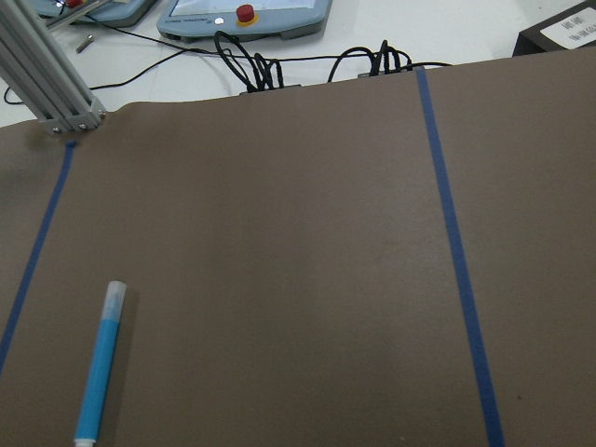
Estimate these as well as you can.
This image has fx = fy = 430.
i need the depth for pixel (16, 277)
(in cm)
About 41.8 centimeters.
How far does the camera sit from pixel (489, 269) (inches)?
About 13.7 inches.
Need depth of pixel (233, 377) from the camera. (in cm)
About 33.5 centimeters.
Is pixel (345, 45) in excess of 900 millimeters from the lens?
No.
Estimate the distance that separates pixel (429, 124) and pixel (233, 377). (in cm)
About 30.3 centimeters.
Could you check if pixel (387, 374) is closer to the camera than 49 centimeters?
Yes.
